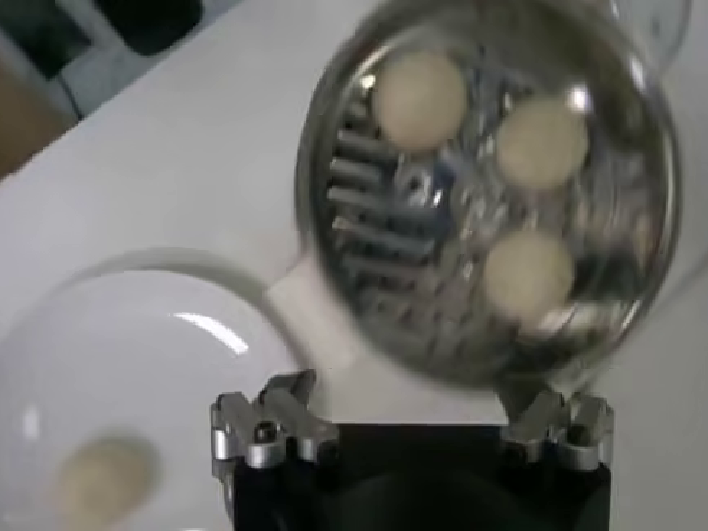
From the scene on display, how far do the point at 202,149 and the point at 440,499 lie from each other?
461 mm

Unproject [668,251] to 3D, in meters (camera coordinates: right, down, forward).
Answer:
(0.245, -0.011, 0.355)

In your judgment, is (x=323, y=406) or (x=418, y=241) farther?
(x=323, y=406)

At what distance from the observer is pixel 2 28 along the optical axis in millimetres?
958

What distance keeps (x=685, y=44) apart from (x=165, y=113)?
0.656 metres

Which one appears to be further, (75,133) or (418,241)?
(75,133)

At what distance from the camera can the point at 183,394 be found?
1.655 ft

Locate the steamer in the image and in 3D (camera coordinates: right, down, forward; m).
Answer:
[336,132], at (-0.013, -0.103, 0.373)

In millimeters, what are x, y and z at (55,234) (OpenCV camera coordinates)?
(-293, -30, 487)

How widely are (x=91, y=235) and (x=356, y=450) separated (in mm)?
438

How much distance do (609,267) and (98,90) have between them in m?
0.996

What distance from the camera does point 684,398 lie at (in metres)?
0.606

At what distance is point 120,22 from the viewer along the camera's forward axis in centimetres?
93.8

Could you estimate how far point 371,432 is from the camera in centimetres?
16.4

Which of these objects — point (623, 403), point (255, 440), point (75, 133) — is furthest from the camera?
point (623, 403)

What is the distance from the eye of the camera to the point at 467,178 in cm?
39.8

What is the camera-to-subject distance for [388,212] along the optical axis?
391 mm

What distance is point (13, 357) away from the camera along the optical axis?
473mm
